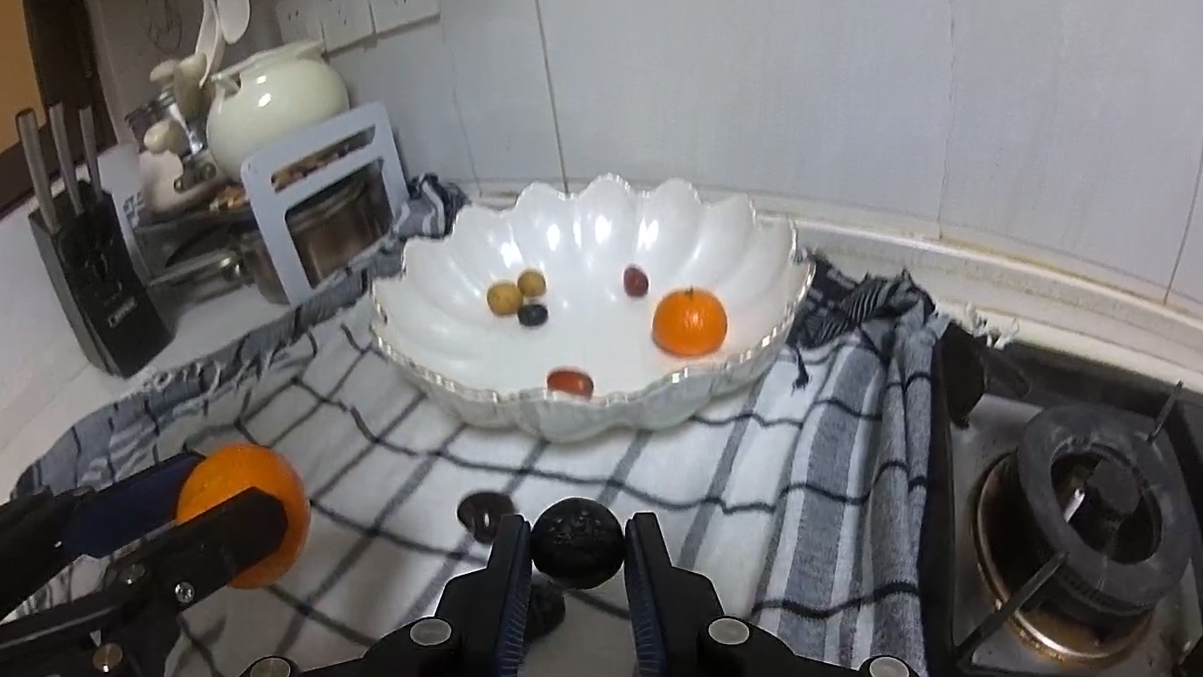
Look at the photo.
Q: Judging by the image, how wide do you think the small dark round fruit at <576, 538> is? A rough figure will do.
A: 0.02 m
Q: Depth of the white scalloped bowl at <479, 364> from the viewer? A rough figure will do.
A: 0.35 m
